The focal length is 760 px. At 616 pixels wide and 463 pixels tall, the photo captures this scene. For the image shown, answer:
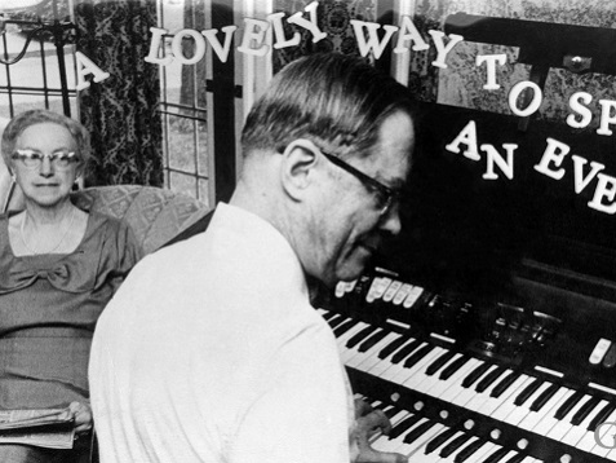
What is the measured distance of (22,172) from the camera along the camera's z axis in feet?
5.39

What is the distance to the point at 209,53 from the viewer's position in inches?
70.9

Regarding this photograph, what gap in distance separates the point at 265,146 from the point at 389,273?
711 millimetres

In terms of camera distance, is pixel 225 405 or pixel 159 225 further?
pixel 159 225

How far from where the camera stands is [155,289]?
105 cm

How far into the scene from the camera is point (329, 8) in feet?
4.86

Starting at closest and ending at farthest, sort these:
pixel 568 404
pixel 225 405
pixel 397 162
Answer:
pixel 225 405
pixel 397 162
pixel 568 404

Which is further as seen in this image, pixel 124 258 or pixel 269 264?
pixel 124 258

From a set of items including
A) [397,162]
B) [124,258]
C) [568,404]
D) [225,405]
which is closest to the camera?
[225,405]

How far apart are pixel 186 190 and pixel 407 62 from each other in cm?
70

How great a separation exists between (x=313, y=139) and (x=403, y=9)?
0.53 metres

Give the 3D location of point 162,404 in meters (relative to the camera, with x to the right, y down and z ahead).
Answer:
(-0.19, 0.22, 0.97)

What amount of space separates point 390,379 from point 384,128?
0.62 m

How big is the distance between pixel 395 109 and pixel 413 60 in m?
0.74

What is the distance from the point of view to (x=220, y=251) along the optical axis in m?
1.05

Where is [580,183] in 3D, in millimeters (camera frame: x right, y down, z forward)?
(545, -97, 1490)

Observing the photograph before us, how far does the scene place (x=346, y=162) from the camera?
108 cm

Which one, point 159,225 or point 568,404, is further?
point 159,225

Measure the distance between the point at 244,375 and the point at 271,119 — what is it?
1.19 feet

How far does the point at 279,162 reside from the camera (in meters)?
1.06

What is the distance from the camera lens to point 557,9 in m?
1.55

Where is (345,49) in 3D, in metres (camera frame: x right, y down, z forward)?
(0.07, -0.35, 1.47)

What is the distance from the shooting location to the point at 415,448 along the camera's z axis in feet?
4.68
